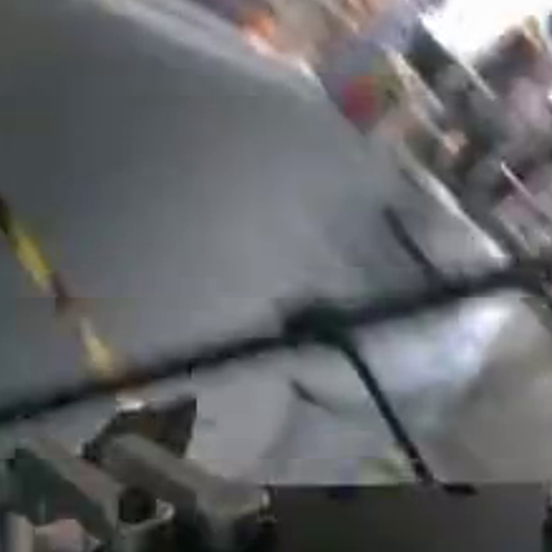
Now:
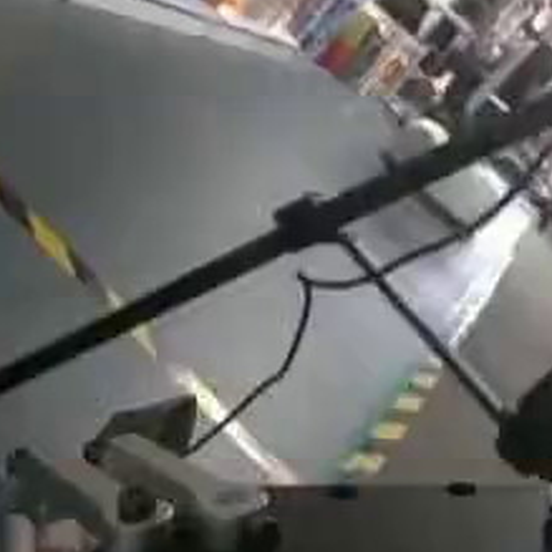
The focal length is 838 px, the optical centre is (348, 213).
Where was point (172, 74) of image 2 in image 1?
[188, 94]
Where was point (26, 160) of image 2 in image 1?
[23, 165]
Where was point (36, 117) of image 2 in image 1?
[42, 120]
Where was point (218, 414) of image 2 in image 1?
hidden
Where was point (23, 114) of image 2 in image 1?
[29, 116]
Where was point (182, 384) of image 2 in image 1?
hidden
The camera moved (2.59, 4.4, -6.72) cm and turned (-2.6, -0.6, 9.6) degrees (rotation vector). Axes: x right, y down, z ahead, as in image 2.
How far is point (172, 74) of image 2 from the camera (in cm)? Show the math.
Same point in image 1: (188, 94)
Lens distortion: small
Corrected for the turn = (188, 94) rotated by (2.6, 0.6, -9.6) degrees = (175, 83)
Shift in y = 83 - 74 = 9 px, too small to triangulate
Estimated depth: about 277.5 cm
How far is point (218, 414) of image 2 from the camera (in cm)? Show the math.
Same point in image 1: hidden, so can't triangulate
Estimated depth: about 125.9 cm
